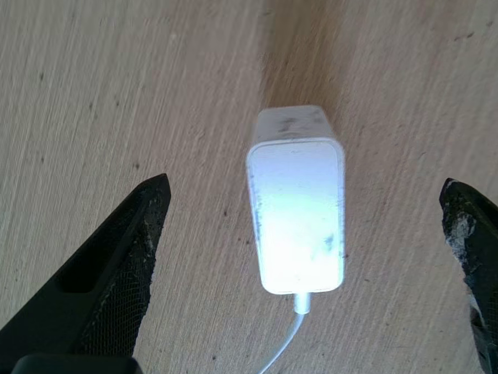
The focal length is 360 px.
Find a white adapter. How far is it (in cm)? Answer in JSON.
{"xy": [297, 215], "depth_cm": 9.7}
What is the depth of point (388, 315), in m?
0.170
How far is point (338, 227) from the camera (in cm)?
9.9
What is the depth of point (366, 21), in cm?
15.0
